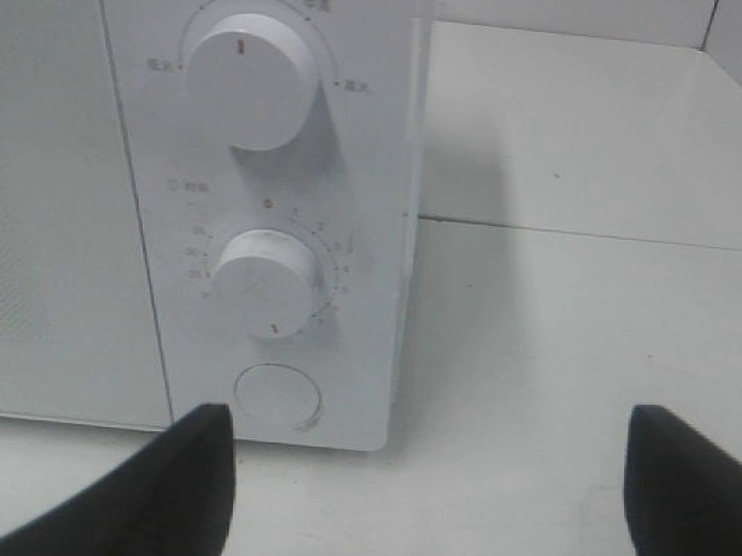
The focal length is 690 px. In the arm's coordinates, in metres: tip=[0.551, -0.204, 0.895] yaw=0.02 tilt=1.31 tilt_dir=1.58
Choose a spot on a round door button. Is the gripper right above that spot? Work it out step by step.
Round door button: at (275, 397)
Going straight down, the gripper lands: below the image
Offset right in the image ≈ -0.055 m
Offset up in the image ≈ 0.127 m
Image right, in the arm's axes = (cos(yaw), sin(yaw)) = (cos(0.02), sin(0.02)) = (1.000, 0.020)
Image up, in the arm's axes = (-sin(yaw), cos(yaw)) = (-0.020, 1.000)
Move = offset right × image right + offset up × image up = -0.055 × (1.000, 0.020) + 0.127 × (-0.020, 1.000) = (-0.058, 0.126) m
New position = tip + move = (0.551, -0.204) + (-0.058, 0.126) = (0.493, -0.078) m
Distance to move = √((-0.058)² + 0.126²) = 0.139 m
Lined up (within 0.02 m)? 0.139 ≥ 0.02, so no
